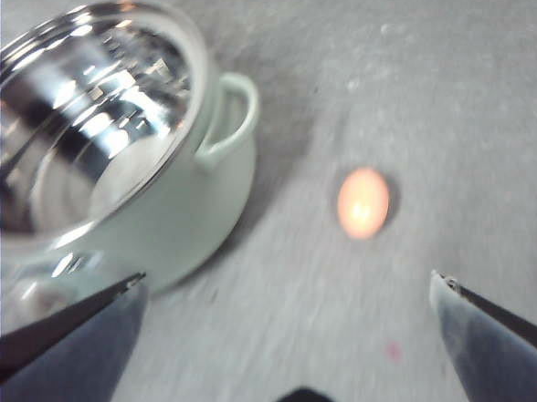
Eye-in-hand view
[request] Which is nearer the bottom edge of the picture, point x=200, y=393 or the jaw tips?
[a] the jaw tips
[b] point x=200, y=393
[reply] [b]
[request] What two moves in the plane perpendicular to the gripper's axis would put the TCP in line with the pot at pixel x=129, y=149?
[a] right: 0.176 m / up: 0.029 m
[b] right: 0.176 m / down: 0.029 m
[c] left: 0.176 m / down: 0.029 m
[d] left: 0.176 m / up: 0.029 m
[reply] [c]
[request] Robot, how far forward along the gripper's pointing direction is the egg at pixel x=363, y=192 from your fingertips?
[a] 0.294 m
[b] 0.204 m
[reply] [b]
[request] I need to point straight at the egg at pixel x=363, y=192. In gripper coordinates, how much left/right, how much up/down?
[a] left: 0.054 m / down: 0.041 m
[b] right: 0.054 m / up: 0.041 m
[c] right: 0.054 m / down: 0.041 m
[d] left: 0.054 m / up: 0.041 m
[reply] [c]
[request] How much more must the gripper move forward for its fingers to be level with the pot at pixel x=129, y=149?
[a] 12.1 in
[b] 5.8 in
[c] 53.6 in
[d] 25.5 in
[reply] [a]
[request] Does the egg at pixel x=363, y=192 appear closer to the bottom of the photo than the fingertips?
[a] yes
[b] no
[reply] [b]
